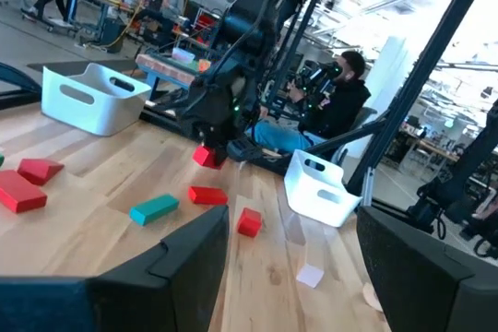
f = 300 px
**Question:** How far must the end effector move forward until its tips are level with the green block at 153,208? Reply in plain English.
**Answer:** Measured along the approach axis, the fingertips are short of the green block at 153,208 by 25.6 centimeters.

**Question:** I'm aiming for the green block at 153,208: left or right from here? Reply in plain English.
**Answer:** Aligning the TCP with the green block at 153,208 requires a shift to the left.

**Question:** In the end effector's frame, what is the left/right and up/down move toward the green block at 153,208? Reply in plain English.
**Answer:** The alignment correction needed for the green block at 153,208 in the tool frame is 16.7 centimeters to the left and 12.9 centimeters down.

